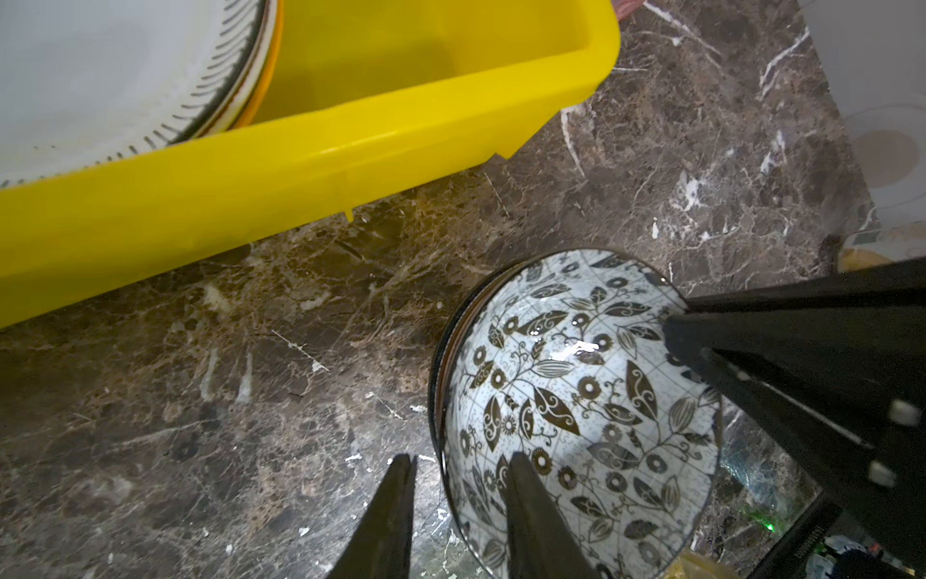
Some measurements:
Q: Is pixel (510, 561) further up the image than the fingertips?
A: no
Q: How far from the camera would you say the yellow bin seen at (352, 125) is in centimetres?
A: 9 cm
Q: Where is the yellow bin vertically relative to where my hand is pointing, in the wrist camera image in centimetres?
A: up by 9 cm
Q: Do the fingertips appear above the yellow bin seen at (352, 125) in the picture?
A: no
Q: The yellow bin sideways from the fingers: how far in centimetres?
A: left by 3 cm
